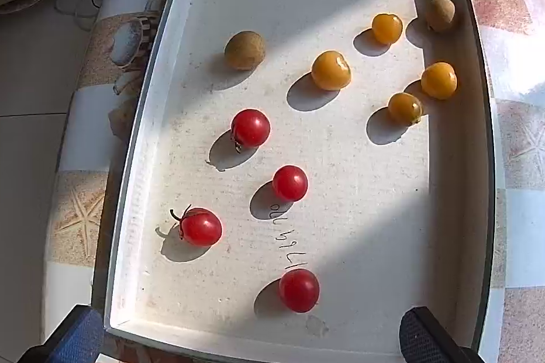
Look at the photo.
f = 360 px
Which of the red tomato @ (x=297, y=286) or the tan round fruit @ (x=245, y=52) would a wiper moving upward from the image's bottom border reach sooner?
the red tomato
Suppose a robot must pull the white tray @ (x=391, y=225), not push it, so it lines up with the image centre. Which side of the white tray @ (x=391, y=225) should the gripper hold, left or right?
left
